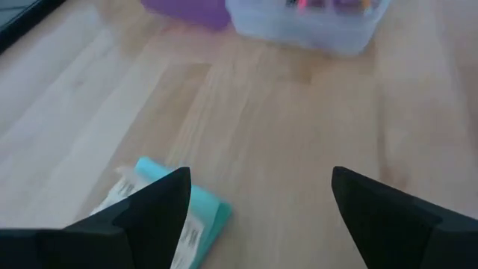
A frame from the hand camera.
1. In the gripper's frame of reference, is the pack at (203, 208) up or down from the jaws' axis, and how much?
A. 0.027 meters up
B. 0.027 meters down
B
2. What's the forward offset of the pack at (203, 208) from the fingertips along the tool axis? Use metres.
0.014 meters.
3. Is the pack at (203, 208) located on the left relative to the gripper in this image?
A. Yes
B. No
A
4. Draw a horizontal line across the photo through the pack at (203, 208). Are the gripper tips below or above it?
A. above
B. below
A
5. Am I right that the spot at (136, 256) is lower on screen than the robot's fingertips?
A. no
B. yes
B
